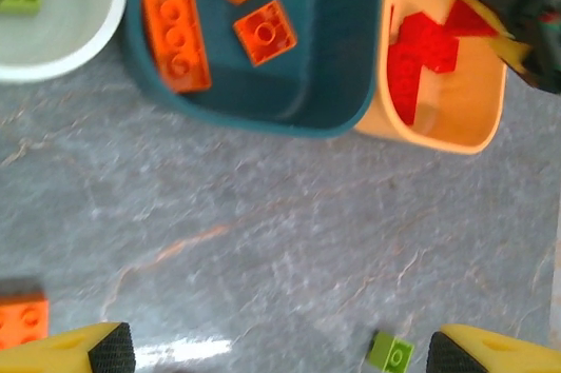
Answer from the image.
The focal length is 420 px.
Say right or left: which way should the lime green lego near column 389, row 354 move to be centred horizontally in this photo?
left
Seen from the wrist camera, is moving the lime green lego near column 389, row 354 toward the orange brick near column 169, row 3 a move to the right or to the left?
left
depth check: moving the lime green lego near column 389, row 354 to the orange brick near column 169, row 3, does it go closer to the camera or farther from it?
closer
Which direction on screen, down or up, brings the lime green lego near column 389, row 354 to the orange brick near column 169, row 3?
up
